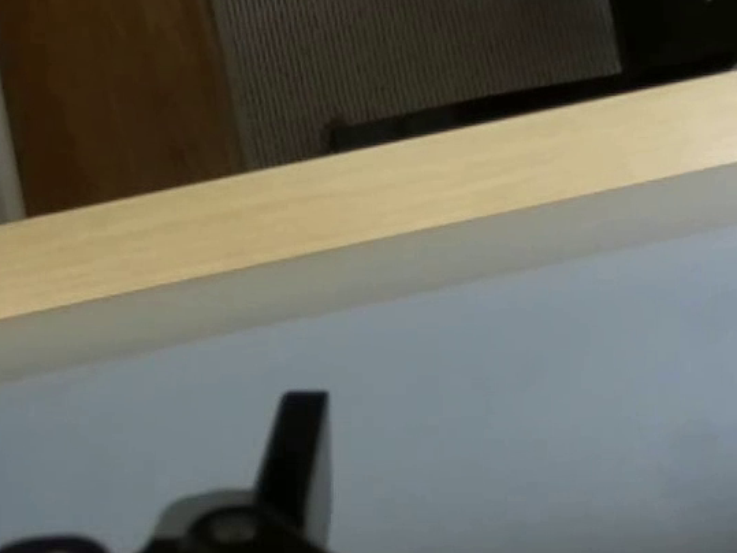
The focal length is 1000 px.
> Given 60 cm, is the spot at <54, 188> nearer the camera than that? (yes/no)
no
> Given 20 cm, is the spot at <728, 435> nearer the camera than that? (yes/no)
no
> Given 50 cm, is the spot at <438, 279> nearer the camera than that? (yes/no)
yes
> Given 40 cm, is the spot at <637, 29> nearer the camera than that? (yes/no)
no
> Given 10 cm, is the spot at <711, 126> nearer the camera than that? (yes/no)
no
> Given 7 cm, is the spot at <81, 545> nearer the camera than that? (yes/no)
no
